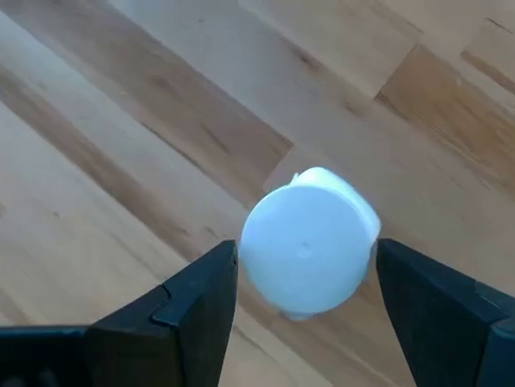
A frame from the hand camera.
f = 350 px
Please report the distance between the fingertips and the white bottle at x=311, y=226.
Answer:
About 12 mm straight-line.
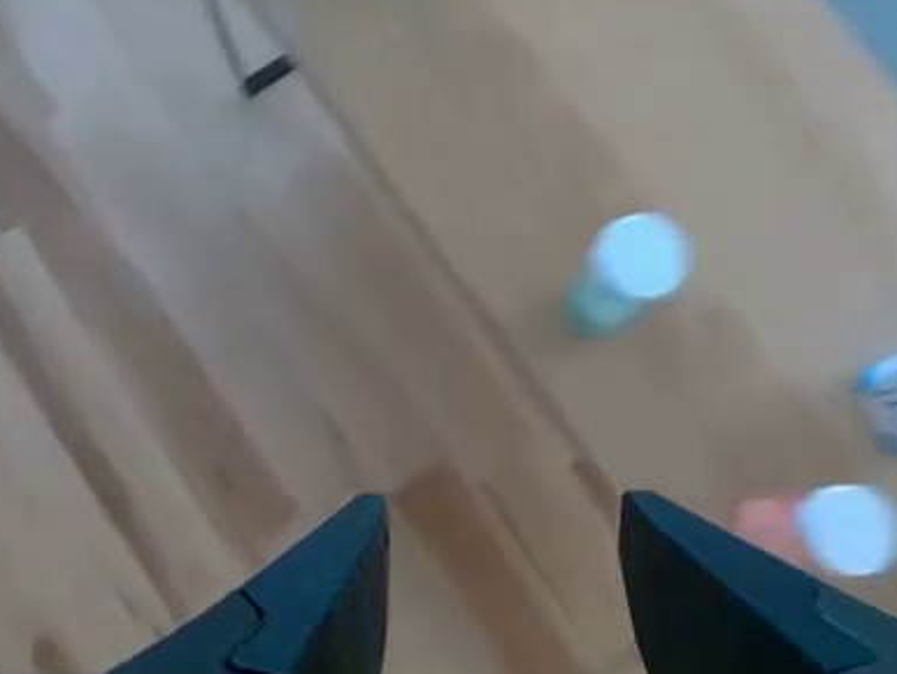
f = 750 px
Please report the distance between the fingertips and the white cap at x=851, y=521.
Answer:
About 153 mm straight-line.
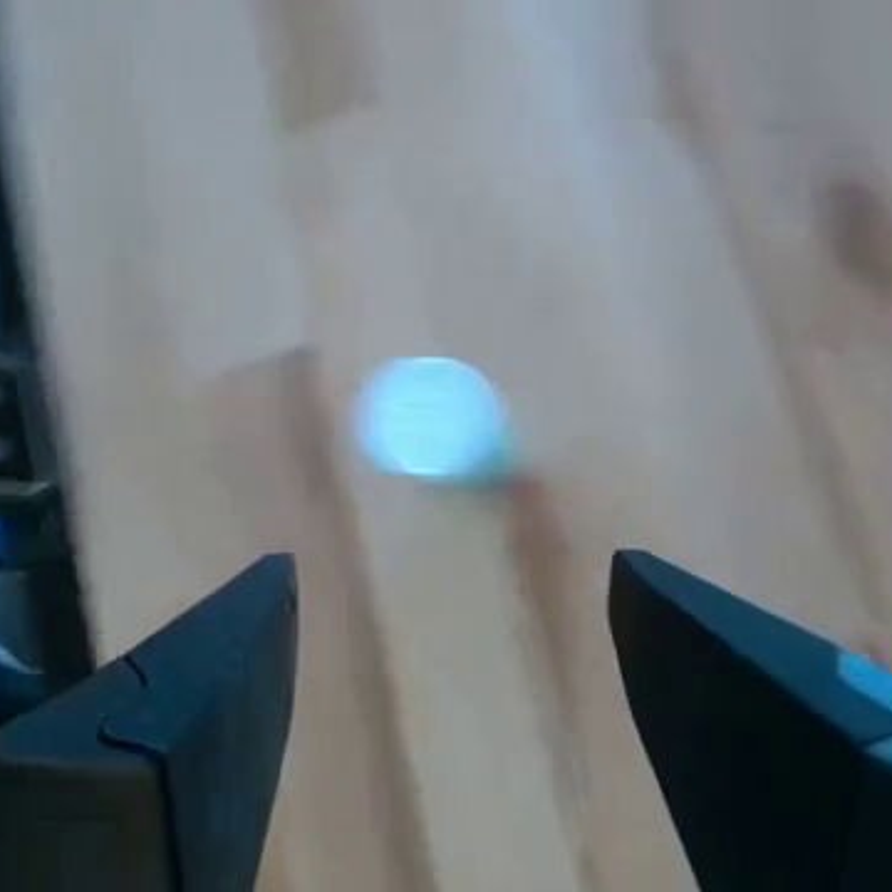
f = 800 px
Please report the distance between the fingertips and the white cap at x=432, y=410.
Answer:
About 74 mm straight-line.
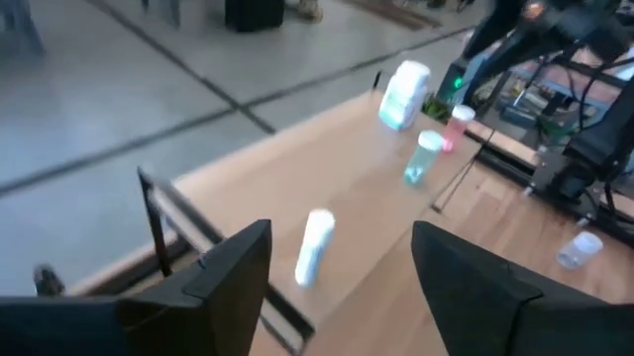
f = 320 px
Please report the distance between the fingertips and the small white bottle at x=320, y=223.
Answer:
About 104 mm straight-line.
